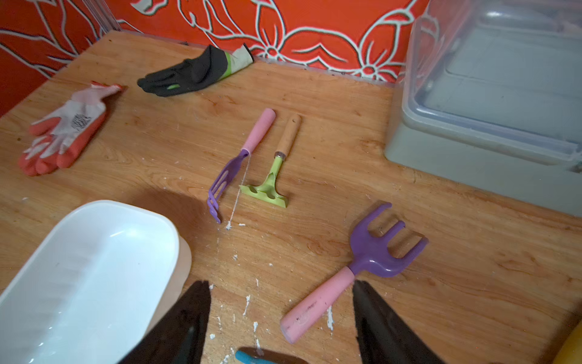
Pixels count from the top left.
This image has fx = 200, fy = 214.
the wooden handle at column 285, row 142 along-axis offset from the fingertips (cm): 28.2
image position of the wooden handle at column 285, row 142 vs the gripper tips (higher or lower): higher
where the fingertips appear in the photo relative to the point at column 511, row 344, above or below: above
